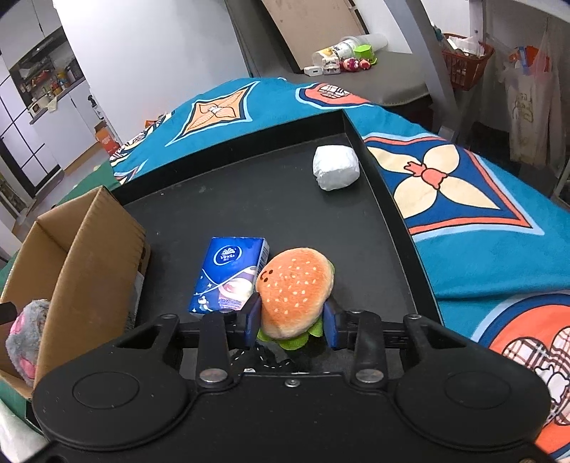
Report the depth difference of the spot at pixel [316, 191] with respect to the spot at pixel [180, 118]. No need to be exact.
-25 centimetres

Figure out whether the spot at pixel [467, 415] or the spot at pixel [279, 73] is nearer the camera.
the spot at pixel [467, 415]

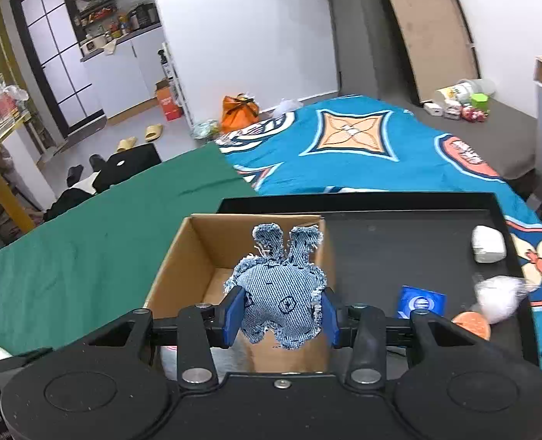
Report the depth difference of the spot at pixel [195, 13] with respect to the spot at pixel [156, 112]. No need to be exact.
-102 centimetres

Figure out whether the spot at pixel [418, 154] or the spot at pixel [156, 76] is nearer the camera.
the spot at pixel [418, 154]

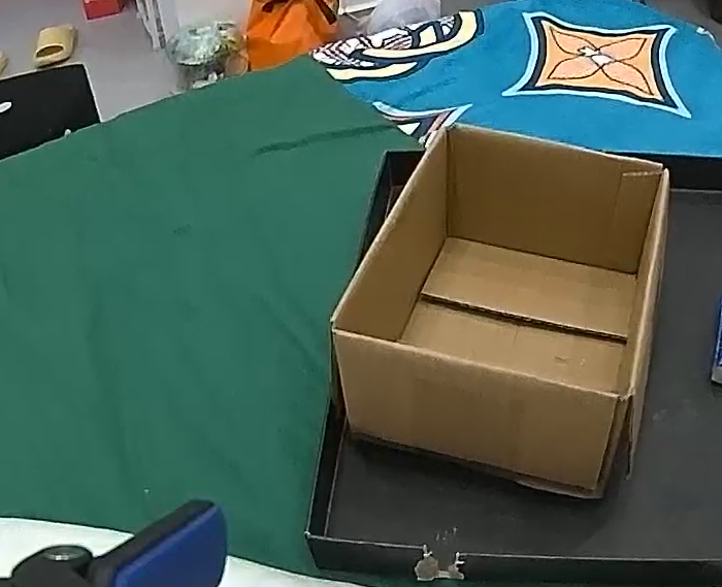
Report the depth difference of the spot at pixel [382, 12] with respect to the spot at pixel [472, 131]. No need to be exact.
101 centimetres

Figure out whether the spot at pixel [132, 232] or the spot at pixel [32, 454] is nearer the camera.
the spot at pixel [32, 454]

